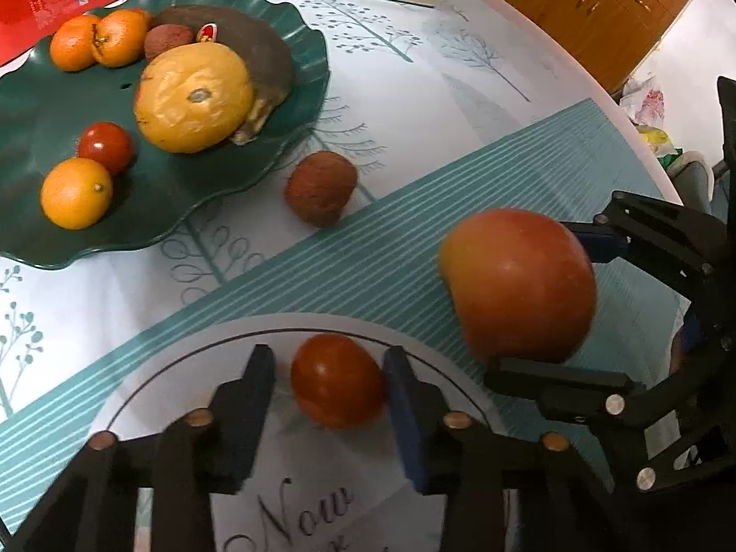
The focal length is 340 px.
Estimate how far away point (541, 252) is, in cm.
9.4
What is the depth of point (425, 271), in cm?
15.2
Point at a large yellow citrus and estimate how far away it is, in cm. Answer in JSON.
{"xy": [195, 92], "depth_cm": 11.4}
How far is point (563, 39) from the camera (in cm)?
103.3
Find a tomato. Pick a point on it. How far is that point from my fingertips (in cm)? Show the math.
Where the fingertips would meet: pixel (322, 358), depth ≈ 13.1 cm
Tomato: pixel (339, 387), depth ≈ 10.2 cm
Forward = object depth − fingertip depth = 10.2 − 13.1 = -2.9 cm
Right of the fingertips ≈ 0.5 cm
Down from the fingertips ≈ 0.2 cm
Distance = √(forward² + right² + down²) = √((-2.9)² + 0.5² + 0.2²) = 2.9 cm
